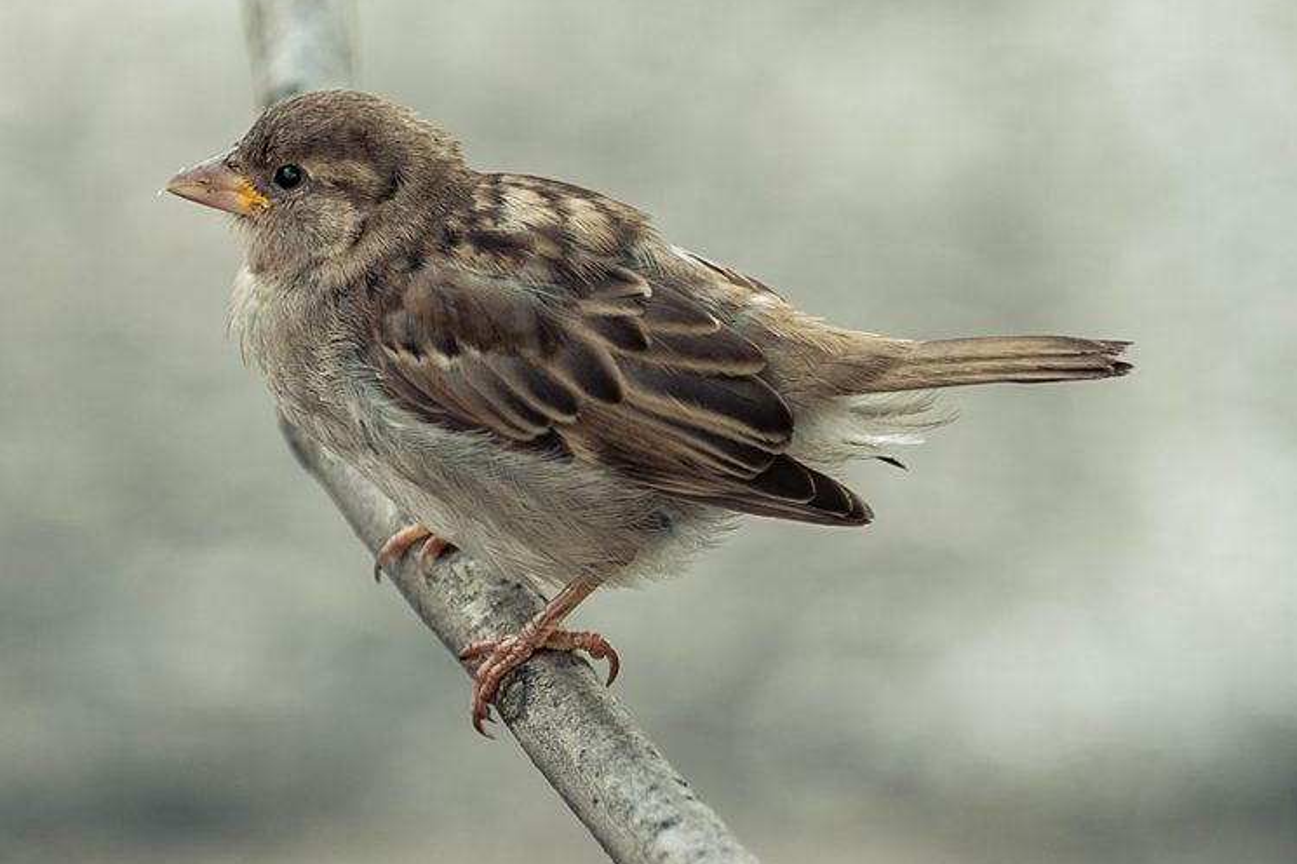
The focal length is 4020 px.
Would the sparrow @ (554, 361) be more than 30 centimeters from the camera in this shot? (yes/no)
yes
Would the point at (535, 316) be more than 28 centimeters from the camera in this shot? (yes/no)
yes
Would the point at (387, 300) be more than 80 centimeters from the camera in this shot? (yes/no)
no
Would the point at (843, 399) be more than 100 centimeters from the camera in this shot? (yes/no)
no
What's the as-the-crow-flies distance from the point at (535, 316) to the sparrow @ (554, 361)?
Approximately 0.8 centimeters.
